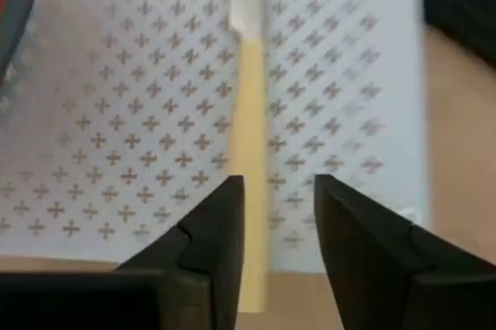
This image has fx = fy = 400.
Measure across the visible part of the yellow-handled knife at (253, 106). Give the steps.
True size ≈ 1.3 cm
Endpoints: (234, 106), (265, 106)
Apparent size = 265 - 234 = 31 px
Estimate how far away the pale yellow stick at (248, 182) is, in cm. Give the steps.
True size ≈ 11.3 cm
Endpoints: (245, 39), (251, 312)
Apparent size = √((251 - 245)² + (312 - 39)²) = 273 px
Depth = focal length × true size / apparent size = 400 × 11.3 / 273 = 16.6 cm
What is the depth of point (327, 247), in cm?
9.2
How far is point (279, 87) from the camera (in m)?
0.18
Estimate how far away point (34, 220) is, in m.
0.17
